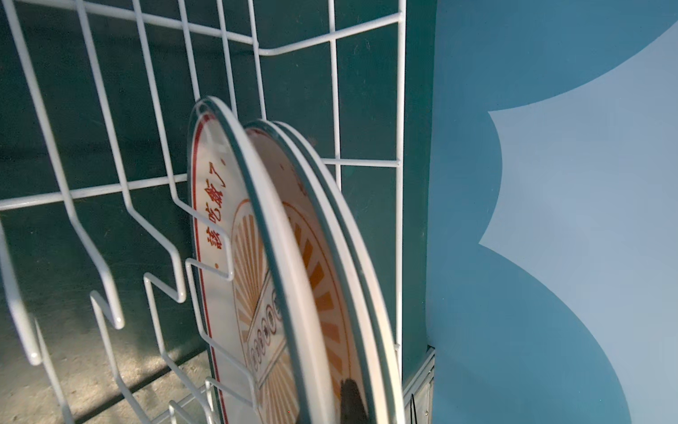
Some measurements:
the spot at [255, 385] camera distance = 7 inches
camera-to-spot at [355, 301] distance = 4 inches
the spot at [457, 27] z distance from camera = 18 inches
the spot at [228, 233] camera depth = 7 inches
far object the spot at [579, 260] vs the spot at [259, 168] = The spot at [579, 260]
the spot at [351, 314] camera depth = 4 inches
